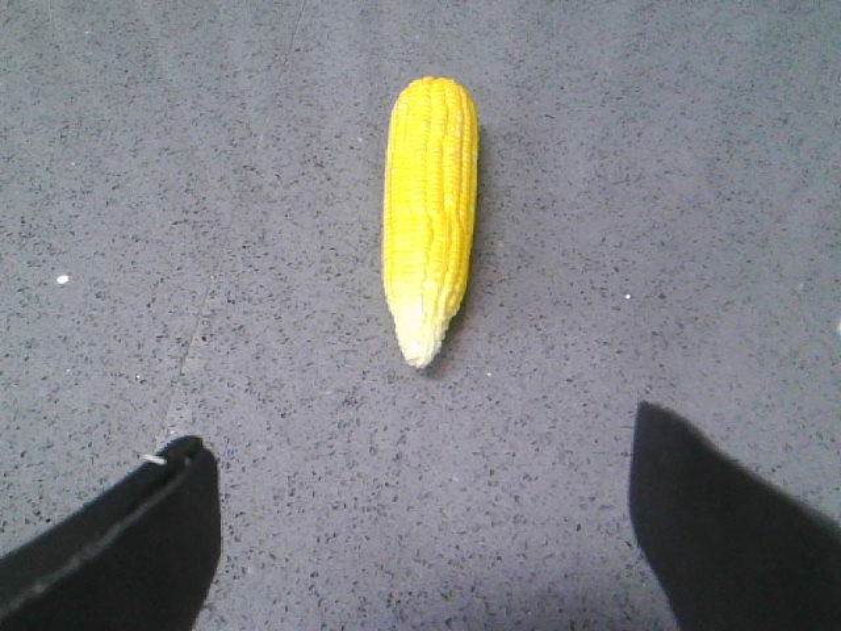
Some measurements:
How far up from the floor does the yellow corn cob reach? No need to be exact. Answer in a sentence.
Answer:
I'd say 5 cm.
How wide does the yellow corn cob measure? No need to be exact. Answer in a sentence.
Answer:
I'd estimate 5 cm.
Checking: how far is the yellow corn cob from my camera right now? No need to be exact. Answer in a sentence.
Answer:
The depth is 33 cm.
